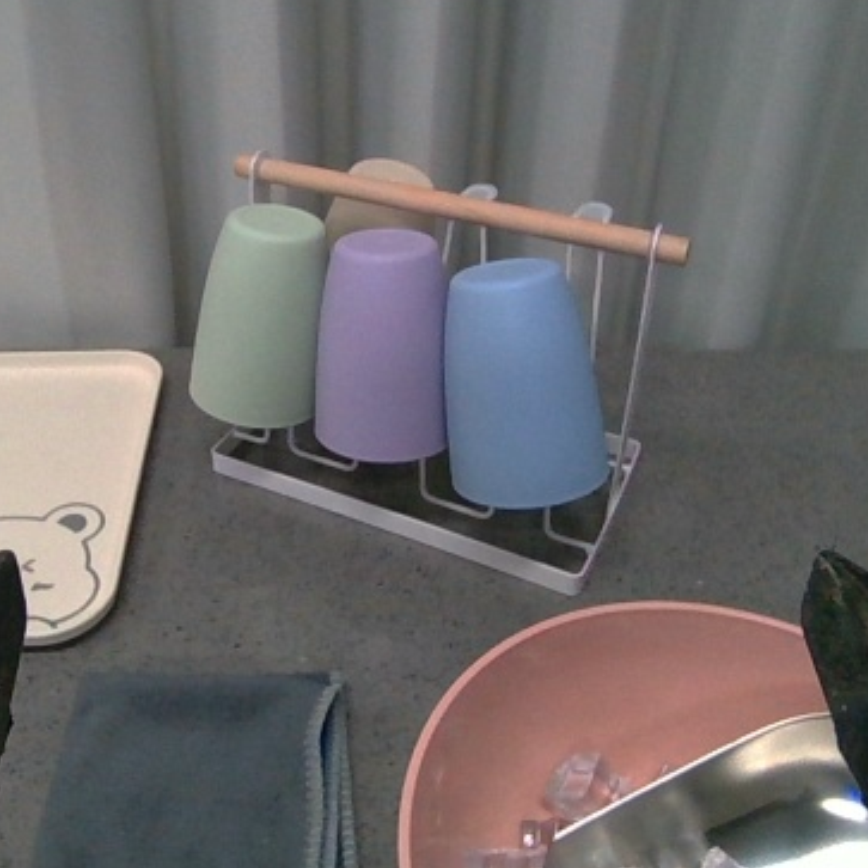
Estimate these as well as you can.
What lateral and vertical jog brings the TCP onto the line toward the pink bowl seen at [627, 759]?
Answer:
4.2 inches to the right; 9.1 inches down
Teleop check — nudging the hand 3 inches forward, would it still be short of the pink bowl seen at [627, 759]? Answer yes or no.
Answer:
yes
